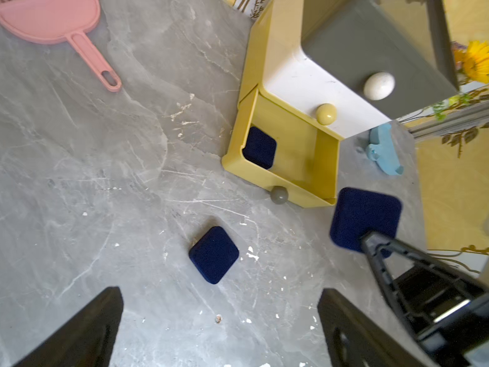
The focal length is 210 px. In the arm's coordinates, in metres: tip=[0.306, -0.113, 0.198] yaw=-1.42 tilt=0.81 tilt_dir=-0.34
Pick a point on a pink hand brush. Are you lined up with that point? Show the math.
Pink hand brush: at (43, 21)
Spot straight below the gripper: (148, 256)
Error right in the picture ≈ -0.146 m
Error up in the picture ≈ 0.270 m
Picture right, in the arm's axes = (cos(yaw), sin(yaw)) = (cos(-1.42), sin(-1.42)) = (0.150, -0.989)
Picture up, in the arm's axes = (-sin(yaw), cos(yaw)) = (0.989, 0.150)
Move = error right × picture right + error up × picture up = -0.146 × (0.150, -0.989) + 0.270 × (0.989, 0.150) = (0.245, 0.185) m
New position = tip + move = (0.306, -0.113) + (0.245, 0.185) = (0.551, 0.072) m
Length of the move = √(0.245² + 0.185²) = 0.307 m
Lined up (within 0.02 m)? 0.307 ≥ 0.02, so no
